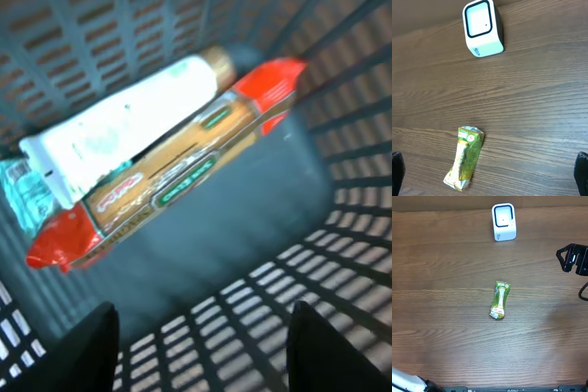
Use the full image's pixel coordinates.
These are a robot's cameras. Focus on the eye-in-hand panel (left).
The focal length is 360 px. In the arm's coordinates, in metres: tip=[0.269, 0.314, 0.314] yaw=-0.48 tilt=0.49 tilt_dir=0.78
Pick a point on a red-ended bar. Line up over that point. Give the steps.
Red-ended bar: at (163, 179)
Going straight down, the gripper lands at: (153, 230)
Gap right in the picture ≈ 0.007 m
Gap up in the picture ≈ 0.052 m
Picture right, in the arm's axes = (cos(yaw), sin(yaw)) = (cos(-0.48), sin(-0.48)) = (0.887, -0.462)
Picture up, in the arm's axes = (-sin(yaw), cos(yaw)) = (0.462, 0.887)
Move = gap right × picture right + gap up × picture up = 0.007 × (0.887, -0.462) + 0.052 × (0.462, 0.887) = (0.030, 0.043) m
New position = tip + move = (0.269, 0.314) + (0.030, 0.043) = (0.299, 0.357) m
Distance to move = √(0.030² + 0.043²) = 0.052 m
Already lined up (within 0.02 m)? 0.052 ≥ 0.02, so no
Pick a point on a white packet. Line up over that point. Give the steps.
White packet: at (120, 124)
Going straight down, the gripper lands at: (153, 230)
Gap right in the picture ≈ -0.033 m
Gap up in the picture ≈ 0.102 m
Picture right, in the arm's axes = (cos(yaw), sin(yaw)) = (cos(-0.48), sin(-0.48)) = (0.887, -0.462)
Picture up, in the arm's axes = (-sin(yaw), cos(yaw)) = (0.462, 0.887)
Move = gap right × picture right + gap up × picture up = -0.033 × (0.887, -0.462) + 0.102 × (0.462, 0.887) = (0.018, 0.106) m
New position = tip + move = (0.269, 0.314) + (0.018, 0.106) = (0.287, 0.420) m
Distance to move = √(0.018² + 0.106²) = 0.108 m
Already lined up (within 0.02 m)? 0.108 ≥ 0.02, so no
